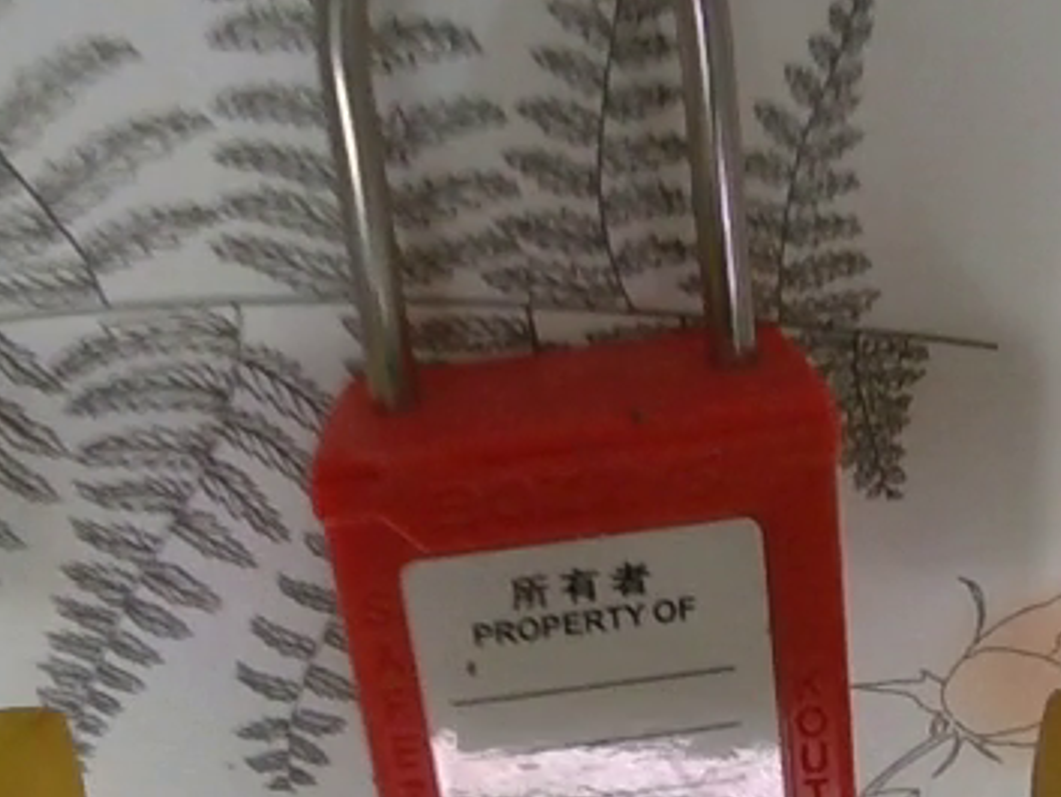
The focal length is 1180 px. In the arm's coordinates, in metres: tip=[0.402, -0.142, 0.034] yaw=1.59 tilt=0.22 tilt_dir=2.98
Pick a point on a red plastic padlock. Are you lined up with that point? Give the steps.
Red plastic padlock: pixel (593, 627)
Where the gripper would land: (549, 758)
Error right in the image ≈ 0.004 m
Error up in the image ≈ 0.012 m
Image right, in the arm's axes = (cos(yaw), sin(yaw)) = (cos(1.59), sin(1.59)) = (-0.019, 1.000)
Image up, in the arm's axes = (-sin(yaw), cos(yaw)) = (-1.000, -0.019)
Move = error right · image right + error up · image up = 0.004 · (-0.019, 1.000) + 0.012 · (-1.000, -0.019) = (-0.012, 0.004) m
New position = tip + move = (0.402, -0.142) + (-0.012, 0.004) = (0.390, -0.138) m
Distance to move = √((-0.012)² + 0.004²) = 0.013 m
Lined up (within 0.02 m)? 0.013 < 0.02, so yes
